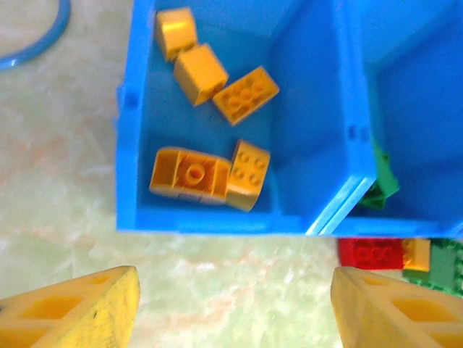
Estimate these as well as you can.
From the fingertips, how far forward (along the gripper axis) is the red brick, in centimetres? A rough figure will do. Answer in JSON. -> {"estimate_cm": 14}
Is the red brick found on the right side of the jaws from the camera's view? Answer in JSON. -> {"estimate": true}
